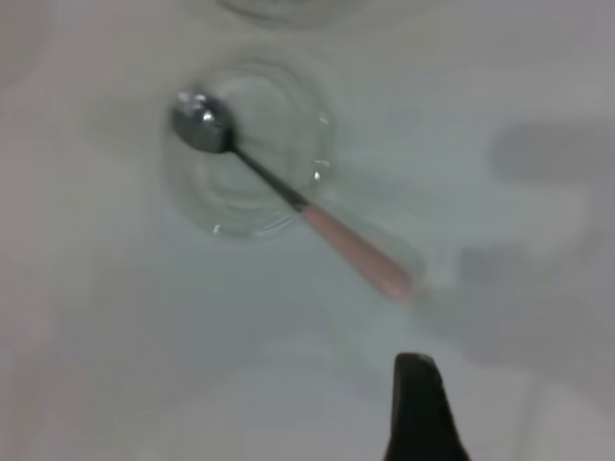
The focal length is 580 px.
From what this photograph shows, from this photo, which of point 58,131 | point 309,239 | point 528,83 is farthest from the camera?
point 58,131

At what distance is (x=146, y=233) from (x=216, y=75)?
3.62 inches

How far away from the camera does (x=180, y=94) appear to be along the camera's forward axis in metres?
0.305

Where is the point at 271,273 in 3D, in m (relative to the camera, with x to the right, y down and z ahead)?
(-0.016, 0.019, 0.299)

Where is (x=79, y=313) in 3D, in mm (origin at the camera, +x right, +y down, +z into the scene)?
(-126, 44, 332)

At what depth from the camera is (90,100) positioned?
0.318m

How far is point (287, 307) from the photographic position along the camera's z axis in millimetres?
298

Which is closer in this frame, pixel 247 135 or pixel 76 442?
pixel 247 135

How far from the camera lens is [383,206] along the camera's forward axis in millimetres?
281

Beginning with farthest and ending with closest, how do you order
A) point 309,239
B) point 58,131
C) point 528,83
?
1. point 58,131
2. point 309,239
3. point 528,83

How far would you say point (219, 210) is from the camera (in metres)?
0.304

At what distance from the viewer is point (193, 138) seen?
0.988 feet

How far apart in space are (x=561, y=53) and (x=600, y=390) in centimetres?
14.9

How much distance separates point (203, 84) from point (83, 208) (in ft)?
0.318

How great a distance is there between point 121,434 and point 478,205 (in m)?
0.230

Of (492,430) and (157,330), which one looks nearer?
(492,430)

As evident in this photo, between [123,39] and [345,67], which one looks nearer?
[345,67]

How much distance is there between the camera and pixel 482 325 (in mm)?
272

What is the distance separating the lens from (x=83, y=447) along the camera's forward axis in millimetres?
339

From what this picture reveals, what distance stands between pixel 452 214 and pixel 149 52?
176 millimetres

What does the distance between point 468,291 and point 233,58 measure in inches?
6.39

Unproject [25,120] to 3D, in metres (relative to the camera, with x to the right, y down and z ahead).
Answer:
(-0.155, -0.064, 0.330)

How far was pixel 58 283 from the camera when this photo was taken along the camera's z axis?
1.094 feet
